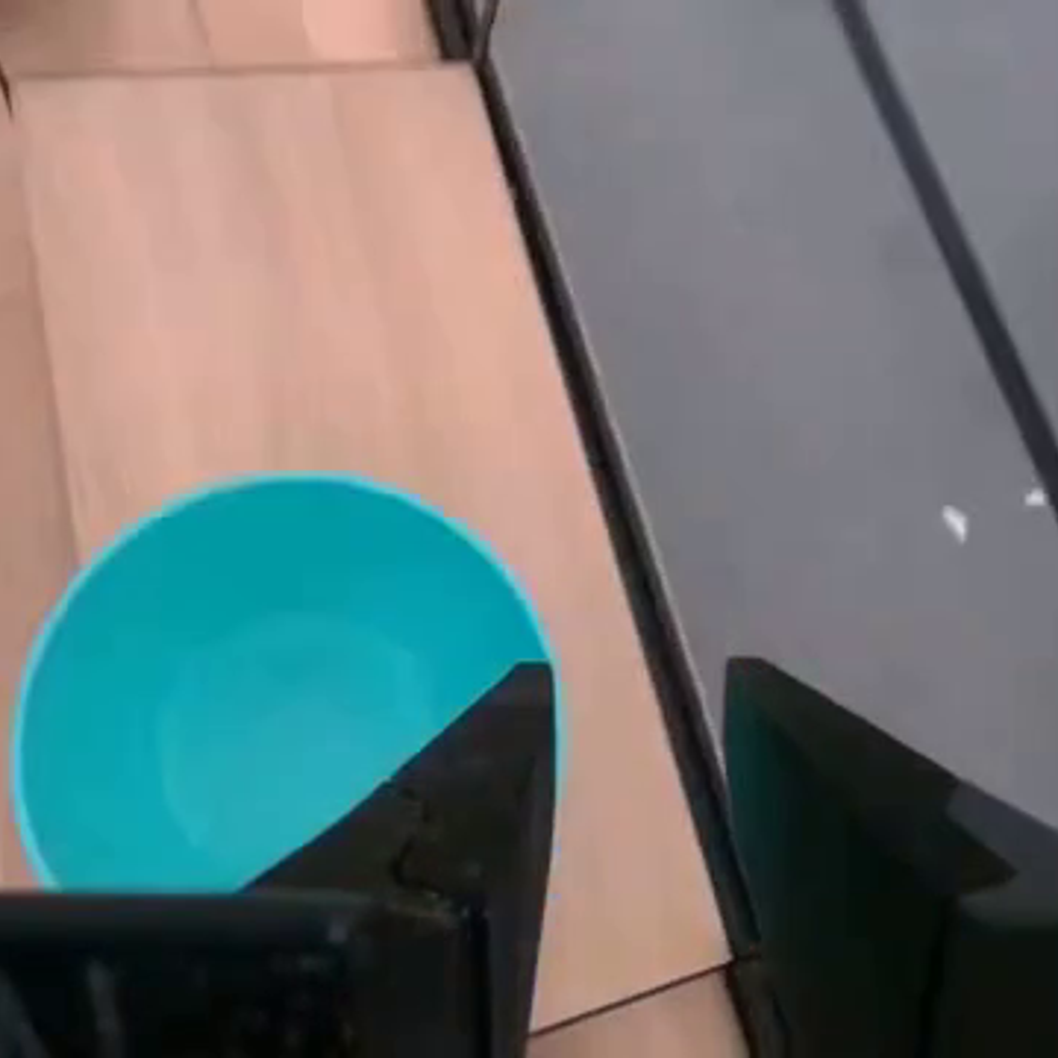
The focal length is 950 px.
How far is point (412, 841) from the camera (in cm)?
6.4
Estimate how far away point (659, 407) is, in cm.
146.1
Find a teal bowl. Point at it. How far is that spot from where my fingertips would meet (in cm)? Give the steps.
Where the fingertips would meet: at (634, 696), depth ≈ 10.9 cm
Teal bowl: at (292, 621), depth ≈ 31.6 cm
Forward = object depth - fingertip depth = 31.6 - 10.9 = 20.7 cm
Right of the fingertips ≈ -9.4 cm
Down from the fingertips ≈ 1.0 cm
Straight-line distance = sqrt(forward^2 + right^2 + down^2) = sqrt(20.7^2 + (-9.4)^2 + 1.0^2) = 22.8 cm
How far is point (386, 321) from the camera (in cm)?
39.3
